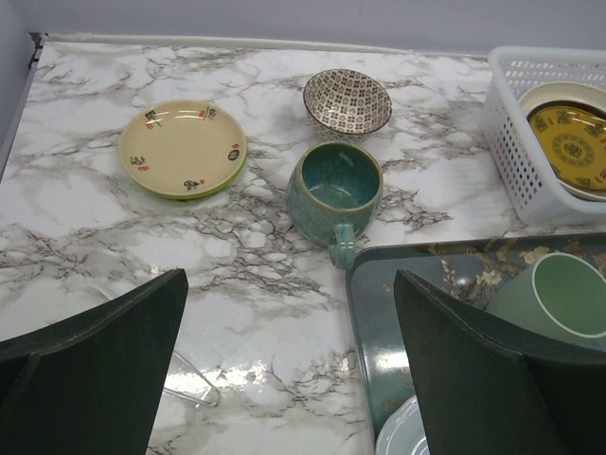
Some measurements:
Q: How far in front of the end effector tip, along its axis, is the grey crumb-strewn tray @ (470, 270)?
A: About 6.6 inches along the axis.
Q: Closer to the jaws, the dark teal mug @ (335, 185) or is it the lime-rimmed cream plate @ (182, 147)?
A: Pretty sure it's the dark teal mug.
Q: Relative to my fingertips, how far to the side is the speckled bowl @ (347, 104)?
A: 2.6 inches right.
Q: Is the gripper currently to the right of the pale green cup @ (556, 299), so that it must move left?
A: No.
Q: Along the approach direction, how far must the gripper still advance to reach the pale green cup @ (556, 299)?
A: About 4.2 inches.
Q: what sideways move puts the gripper in line with the grey crumb-strewn tray @ (470, 270)?
A: Close to 8.1 inches right.
